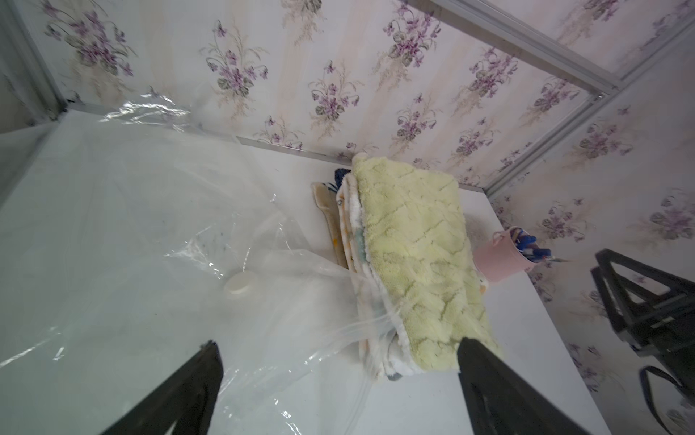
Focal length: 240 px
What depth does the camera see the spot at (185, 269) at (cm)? 38.5 centimetres
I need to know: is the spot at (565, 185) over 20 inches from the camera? Yes
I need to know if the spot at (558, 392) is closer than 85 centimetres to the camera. Yes
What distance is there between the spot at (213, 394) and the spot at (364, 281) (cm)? 29.8 centimetres
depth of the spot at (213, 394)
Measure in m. 0.088 metres
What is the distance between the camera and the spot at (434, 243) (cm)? 42.4 centimetres
